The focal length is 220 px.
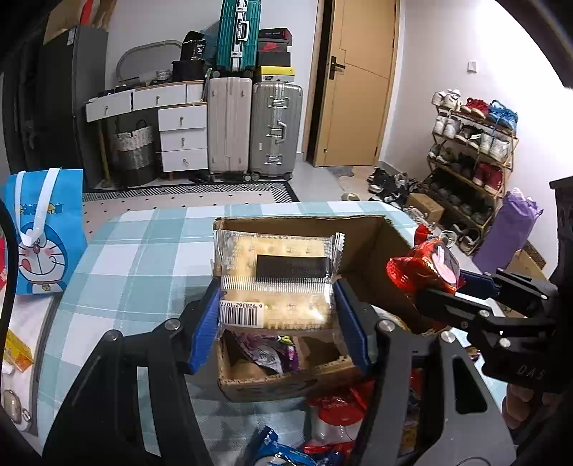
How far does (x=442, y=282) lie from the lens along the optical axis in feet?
0.358

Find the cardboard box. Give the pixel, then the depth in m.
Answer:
[369,244], 0.272 m

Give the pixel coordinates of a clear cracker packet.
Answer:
(278,272)

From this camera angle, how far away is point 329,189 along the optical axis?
68.41 inches

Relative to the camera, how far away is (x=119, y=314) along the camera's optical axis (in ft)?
0.716

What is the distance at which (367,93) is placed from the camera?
6.301 ft

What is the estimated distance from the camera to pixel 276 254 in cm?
12.9

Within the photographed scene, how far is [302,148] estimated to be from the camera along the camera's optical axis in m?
2.218

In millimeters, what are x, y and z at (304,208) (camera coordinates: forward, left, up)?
(481, -54, 35)

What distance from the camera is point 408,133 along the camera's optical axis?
201.3 cm

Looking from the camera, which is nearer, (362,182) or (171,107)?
(171,107)

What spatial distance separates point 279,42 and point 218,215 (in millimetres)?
1640

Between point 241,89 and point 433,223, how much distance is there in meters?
1.644

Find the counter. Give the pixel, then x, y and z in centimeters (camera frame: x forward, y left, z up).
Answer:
[143, 251], at (32.5, 23.3, -4.6)

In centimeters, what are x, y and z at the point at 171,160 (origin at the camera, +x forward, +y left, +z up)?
(149.5, 83.3, 49.3)

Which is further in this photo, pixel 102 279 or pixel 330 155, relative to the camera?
pixel 330 155

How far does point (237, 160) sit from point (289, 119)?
494 mm

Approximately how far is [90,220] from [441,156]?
8.587 feet

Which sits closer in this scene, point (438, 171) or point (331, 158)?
point (438, 171)

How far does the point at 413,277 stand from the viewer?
4.81 inches
